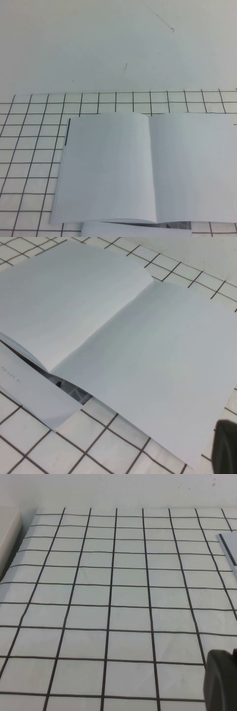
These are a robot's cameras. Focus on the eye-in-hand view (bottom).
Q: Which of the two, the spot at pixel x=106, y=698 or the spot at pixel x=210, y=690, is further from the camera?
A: the spot at pixel x=106, y=698
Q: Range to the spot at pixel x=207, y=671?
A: 11.2 cm
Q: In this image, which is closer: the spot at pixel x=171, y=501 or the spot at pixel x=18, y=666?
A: the spot at pixel x=18, y=666
